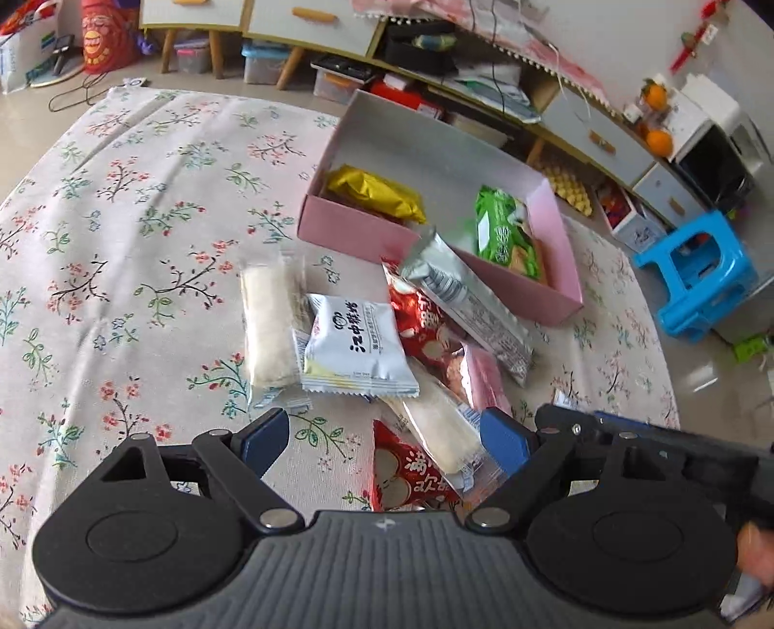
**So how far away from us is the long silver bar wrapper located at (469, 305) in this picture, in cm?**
~22.9 cm.

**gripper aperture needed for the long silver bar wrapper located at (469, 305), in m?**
~0.033 m.

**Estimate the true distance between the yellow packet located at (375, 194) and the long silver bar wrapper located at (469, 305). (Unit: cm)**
~11.0 cm.

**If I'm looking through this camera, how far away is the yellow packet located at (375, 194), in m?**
~0.258 m.

